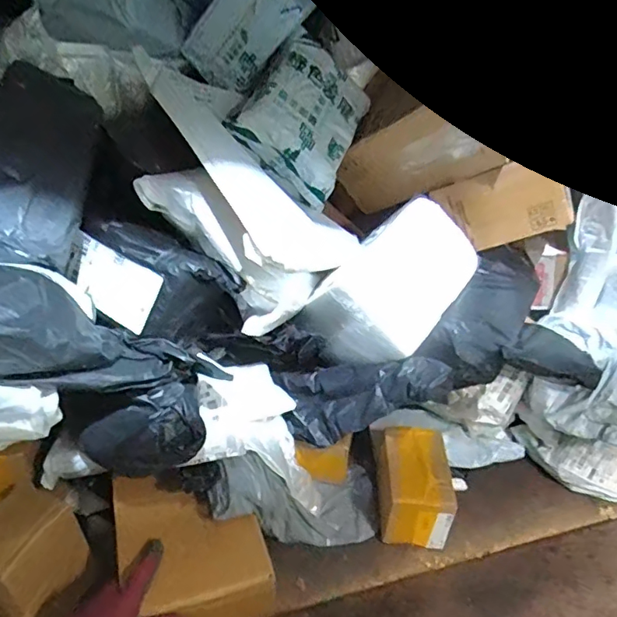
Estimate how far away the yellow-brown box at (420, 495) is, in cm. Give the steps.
Edge pixels: (411, 427), (421, 547)
True size ≈ 16.3 cm
Apparent size = √((421 − 411)² + (547 − 427)²) = 120 px
Focal length ≈ 520 px
Depth = focal length × true size ÷ apparent size = 520 × 16.3 ÷ 120 = 70.6 cm
